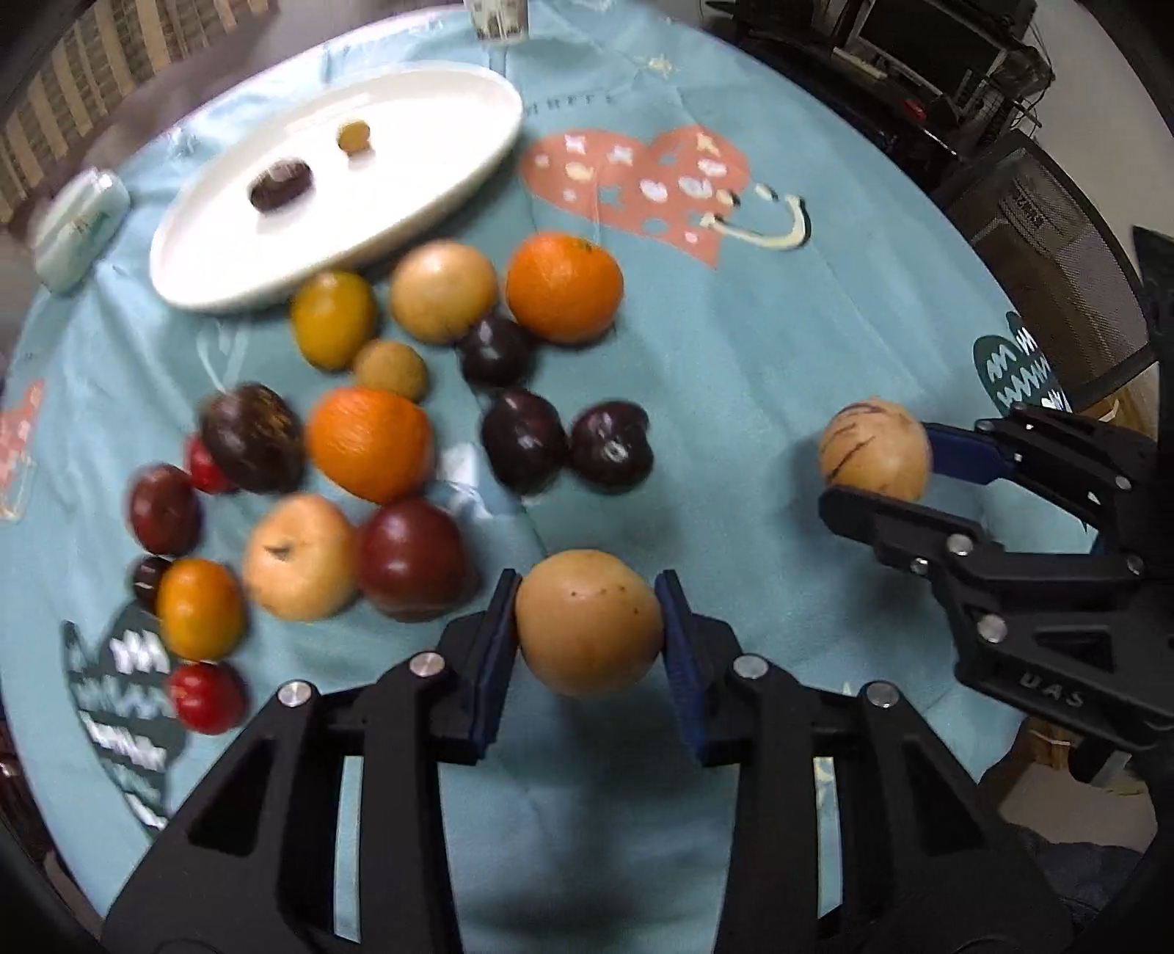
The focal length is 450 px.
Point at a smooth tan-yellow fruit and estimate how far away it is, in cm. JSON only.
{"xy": [588, 624], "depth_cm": 9.2}
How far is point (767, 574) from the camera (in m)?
0.156
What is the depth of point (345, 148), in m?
0.209
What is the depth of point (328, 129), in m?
0.230
